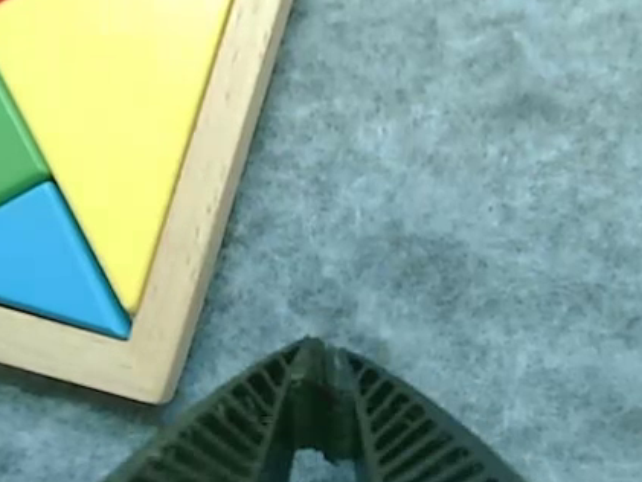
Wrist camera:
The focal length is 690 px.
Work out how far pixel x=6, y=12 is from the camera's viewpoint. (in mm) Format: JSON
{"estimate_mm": 137}
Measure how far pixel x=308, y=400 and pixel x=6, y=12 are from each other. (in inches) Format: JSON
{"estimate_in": 3.7}
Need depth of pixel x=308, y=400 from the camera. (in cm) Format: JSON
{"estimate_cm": 11.1}
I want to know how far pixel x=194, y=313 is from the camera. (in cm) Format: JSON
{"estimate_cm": 13.2}
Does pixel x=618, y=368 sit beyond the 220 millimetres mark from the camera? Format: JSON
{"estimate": false}
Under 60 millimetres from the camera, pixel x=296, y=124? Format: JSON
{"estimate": false}
